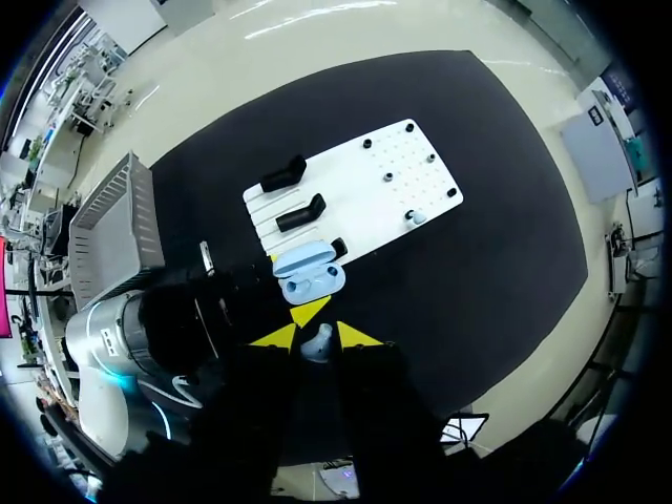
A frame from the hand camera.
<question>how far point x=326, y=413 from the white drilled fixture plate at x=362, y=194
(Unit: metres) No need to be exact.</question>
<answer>The real-world distance between point x=326, y=413 and the white drilled fixture plate at x=362, y=194 is approximately 0.33 m.</answer>
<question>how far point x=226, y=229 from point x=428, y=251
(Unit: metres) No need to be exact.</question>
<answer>The real-world distance between point x=226, y=229 and point x=428, y=251 is approximately 0.30 m.</answer>
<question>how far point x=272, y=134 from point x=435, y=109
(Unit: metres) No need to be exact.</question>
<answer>The real-world distance between point x=272, y=134 and point x=435, y=109 is approximately 0.29 m.</answer>
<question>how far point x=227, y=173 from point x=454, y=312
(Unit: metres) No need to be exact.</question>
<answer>The real-world distance between point x=227, y=173 and point x=454, y=312 is approximately 0.41 m.</answer>
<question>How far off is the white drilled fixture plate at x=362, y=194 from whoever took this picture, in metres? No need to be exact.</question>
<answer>The z-distance from the camera to the white drilled fixture plate at x=362, y=194 is 0.30 m.</answer>
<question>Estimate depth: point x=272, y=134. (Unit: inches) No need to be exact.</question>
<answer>The estimated depth of point x=272, y=134 from the camera is 13 in.</answer>
